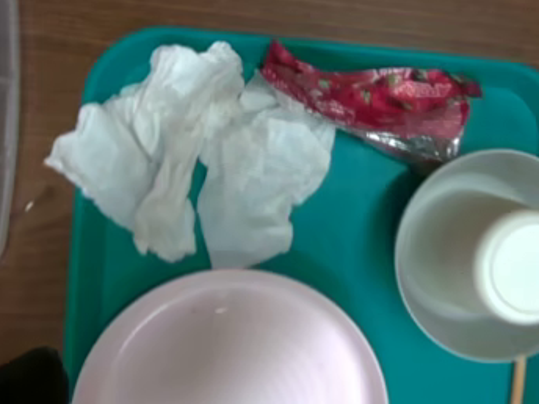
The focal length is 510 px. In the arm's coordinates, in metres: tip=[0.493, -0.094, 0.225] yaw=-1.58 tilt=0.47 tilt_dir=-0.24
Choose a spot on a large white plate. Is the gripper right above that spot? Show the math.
Large white plate: at (232, 389)
Spot straight below the gripper: (268, 252)
Offset right in the image ≈ -0.021 m
Offset up in the image ≈ -0.084 m
Image right, in the arm's axes = (cos(yaw), sin(yaw)) = (cos(-1.58), sin(-1.58)) = (-0.009, -1.000)
Image up, in the arm's axes = (-sin(yaw), cos(yaw)) = (1.000, -0.009)
Move = offset right · image right + offset up · image up = -0.021 · (-0.009, -1.000) + (-0.084) · (1.000, -0.009) = (-0.084, 0.022) m
New position = tip + move = (0.493, -0.094) + (-0.084, 0.022) = (0.409, -0.072) m
Length of the move = √((-0.084)² + 0.022²) = 0.087 m
Lined up (within 0.02 m)? 0.087 ≥ 0.02, so no
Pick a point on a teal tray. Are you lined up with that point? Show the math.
Teal tray: at (447, 390)
Spot straight below the gripper: (268, 252)
Offset right in the image ≈ 0.118 m
Offset up in the image ≈ -0.092 m
Image right, in the arm's axes = (cos(yaw), sin(yaw)) = (cos(-1.58), sin(-1.58)) = (-0.009, -1.000)
Image up, in the arm's axes = (-sin(yaw), cos(yaw)) = (1.000, -0.009)
Move = offset right · image right + offset up · image up = 0.118 · (-0.009, -1.000) + (-0.092) · (1.000, -0.009) = (-0.093, -0.117) m
New position = tip + move = (0.493, -0.094) + (-0.093, -0.117) = (0.400, -0.211) m
Length of the move = √((-0.093)² + (-0.117)²) = 0.149 m
Lined up (within 0.02 m)? 0.149 ≥ 0.02, so no
